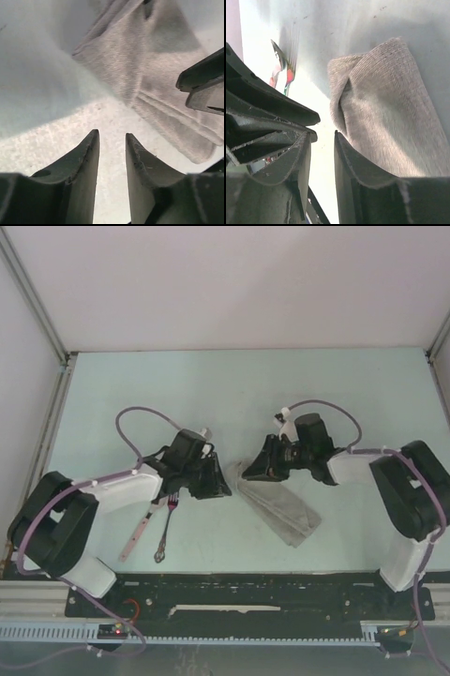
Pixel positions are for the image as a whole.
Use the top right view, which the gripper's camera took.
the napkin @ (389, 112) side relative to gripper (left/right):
right
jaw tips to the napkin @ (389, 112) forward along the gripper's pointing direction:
0.9 cm
